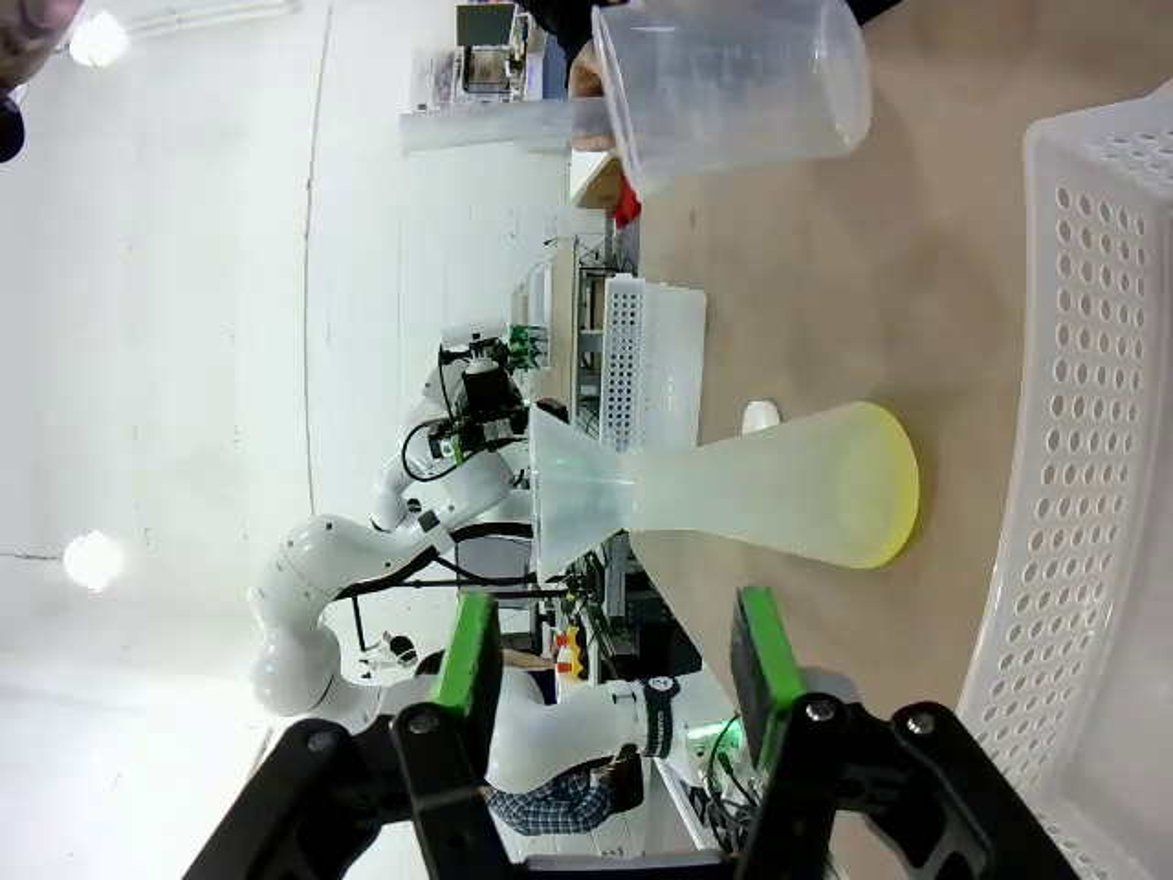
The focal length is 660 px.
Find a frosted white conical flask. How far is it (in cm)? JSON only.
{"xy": [820, 486], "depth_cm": 35.2}
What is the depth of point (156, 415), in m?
3.85
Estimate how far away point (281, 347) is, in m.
4.03
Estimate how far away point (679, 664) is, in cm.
240.8
